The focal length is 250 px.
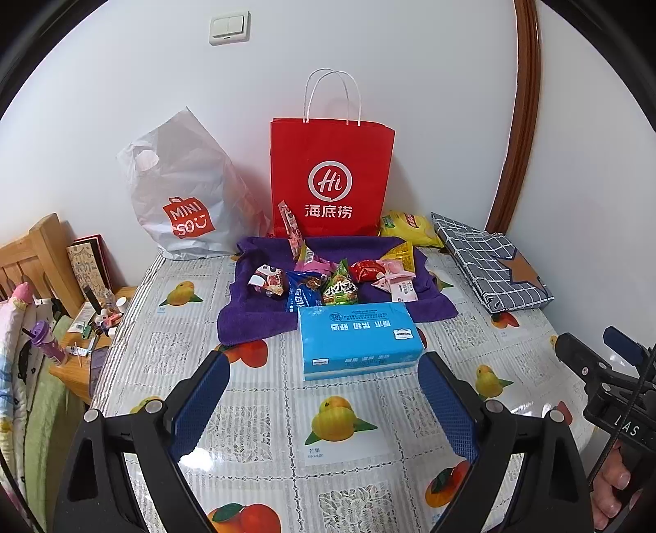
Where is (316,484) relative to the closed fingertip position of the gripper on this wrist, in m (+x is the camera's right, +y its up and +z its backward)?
(-0.008, -0.176, -0.075)

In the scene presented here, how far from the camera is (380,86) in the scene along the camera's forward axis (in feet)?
1.41

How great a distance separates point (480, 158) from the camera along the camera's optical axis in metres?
0.56

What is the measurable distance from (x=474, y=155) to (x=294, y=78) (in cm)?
51.7

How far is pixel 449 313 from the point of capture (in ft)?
1.34

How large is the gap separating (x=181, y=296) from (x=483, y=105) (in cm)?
86.0

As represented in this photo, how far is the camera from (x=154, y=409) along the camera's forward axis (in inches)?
2.45

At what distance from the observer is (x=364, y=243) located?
530mm

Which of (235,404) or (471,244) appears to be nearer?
(235,404)

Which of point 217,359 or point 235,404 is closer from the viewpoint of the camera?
point 217,359

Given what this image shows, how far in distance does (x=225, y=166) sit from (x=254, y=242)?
16.4 cm

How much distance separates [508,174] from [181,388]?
863 millimetres

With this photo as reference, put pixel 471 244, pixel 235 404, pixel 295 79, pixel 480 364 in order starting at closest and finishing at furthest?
pixel 235 404
pixel 480 364
pixel 295 79
pixel 471 244

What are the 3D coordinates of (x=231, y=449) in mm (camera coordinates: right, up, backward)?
(-104, -184, -225)

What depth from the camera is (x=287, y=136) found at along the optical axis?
383mm

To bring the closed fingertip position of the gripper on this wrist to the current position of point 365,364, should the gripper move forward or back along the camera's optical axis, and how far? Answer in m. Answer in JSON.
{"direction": "forward", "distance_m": 0.167}

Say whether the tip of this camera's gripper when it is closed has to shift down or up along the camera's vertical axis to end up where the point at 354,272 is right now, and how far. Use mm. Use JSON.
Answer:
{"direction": "up", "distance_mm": 58}

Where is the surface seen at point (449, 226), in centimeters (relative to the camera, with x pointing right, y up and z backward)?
(31.9, 14.8, -57.5)

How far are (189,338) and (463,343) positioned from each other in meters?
0.44

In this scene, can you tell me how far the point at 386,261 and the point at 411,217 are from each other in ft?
0.78

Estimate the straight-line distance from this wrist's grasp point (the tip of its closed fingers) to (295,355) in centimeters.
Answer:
22.3

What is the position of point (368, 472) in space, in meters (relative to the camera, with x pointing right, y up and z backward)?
(0.049, -0.205, -0.216)

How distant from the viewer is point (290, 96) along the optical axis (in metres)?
0.43

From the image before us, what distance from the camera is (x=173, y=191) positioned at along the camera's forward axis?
36.4cm

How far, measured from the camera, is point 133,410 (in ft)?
0.75

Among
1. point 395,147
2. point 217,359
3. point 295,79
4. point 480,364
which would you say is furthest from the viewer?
point 395,147
